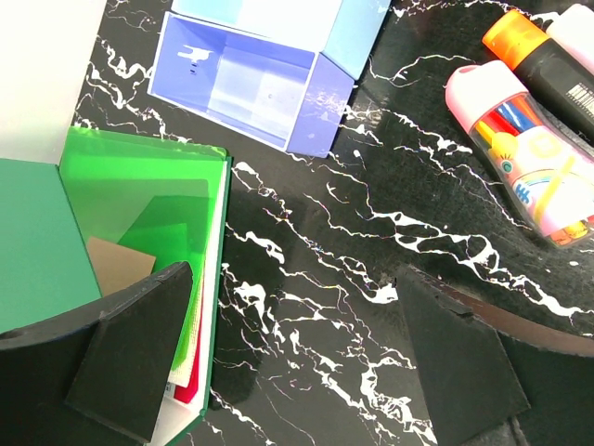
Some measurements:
lens-to-spot at pixel column 78, row 386 distance: 7.5 centimeters
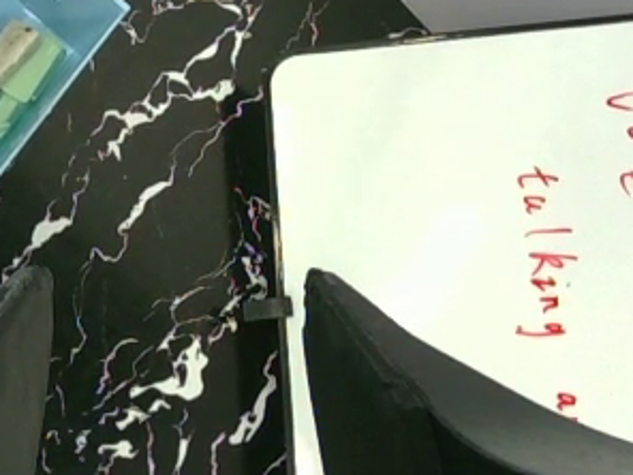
lens-to-spot at pixel column 349, row 13 distance: 65.5 centimeters
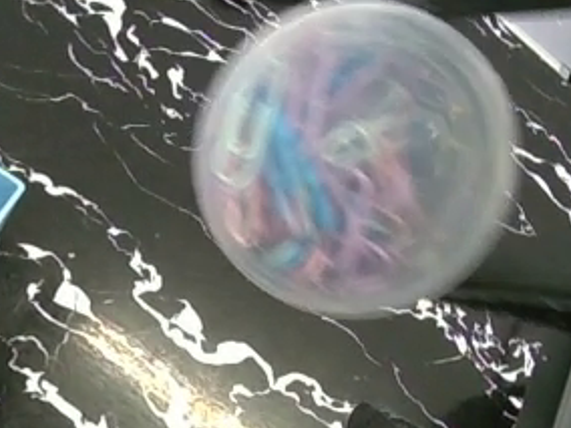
lens-to-spot at pixel column 145, row 189 distance: 41.9 centimeters
